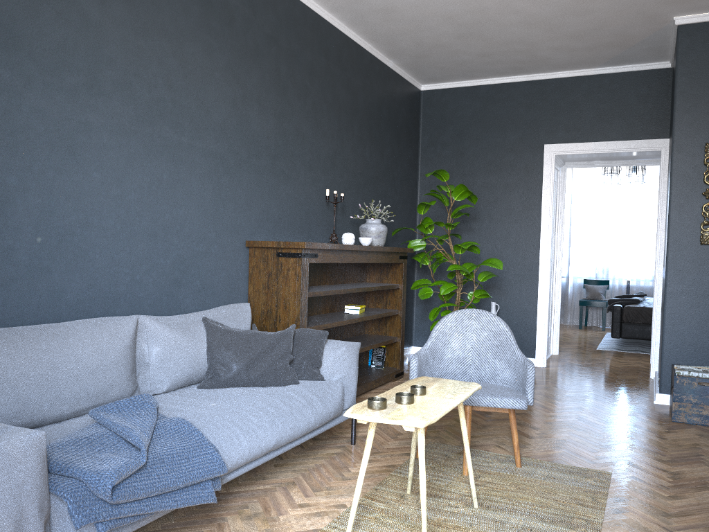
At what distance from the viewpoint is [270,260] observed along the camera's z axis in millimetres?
3960

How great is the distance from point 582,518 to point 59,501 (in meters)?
2.06

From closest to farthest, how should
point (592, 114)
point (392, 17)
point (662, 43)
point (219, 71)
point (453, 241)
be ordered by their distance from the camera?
point (219, 71) < point (392, 17) < point (662, 43) < point (592, 114) < point (453, 241)

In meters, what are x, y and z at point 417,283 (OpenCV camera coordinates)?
(0.61, 0.08, 5.96)

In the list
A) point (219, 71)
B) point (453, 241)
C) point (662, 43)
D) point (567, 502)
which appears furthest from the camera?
point (453, 241)

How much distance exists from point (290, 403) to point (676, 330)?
3.38 meters

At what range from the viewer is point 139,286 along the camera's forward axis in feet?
10.5

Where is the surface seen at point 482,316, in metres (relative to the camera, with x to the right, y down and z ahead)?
(0.73, 0.23, 3.49)

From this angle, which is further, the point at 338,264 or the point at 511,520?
the point at 338,264

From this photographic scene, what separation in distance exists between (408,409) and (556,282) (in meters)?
5.35

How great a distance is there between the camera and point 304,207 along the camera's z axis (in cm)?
469

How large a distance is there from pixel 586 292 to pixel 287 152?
24.0ft

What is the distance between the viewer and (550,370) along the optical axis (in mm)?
6151

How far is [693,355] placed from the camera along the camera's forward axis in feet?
15.6

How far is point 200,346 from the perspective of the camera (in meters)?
3.04

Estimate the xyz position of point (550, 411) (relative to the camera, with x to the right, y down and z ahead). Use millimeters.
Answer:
(1437, 990, 4493)

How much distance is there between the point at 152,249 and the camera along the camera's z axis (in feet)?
10.8

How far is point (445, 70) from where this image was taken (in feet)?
20.5

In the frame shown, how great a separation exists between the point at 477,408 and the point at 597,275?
7.83 metres

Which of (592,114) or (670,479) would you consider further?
(592,114)

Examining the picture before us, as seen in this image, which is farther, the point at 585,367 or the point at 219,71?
the point at 585,367

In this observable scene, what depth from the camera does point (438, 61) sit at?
5992 millimetres

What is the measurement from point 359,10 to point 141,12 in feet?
6.97
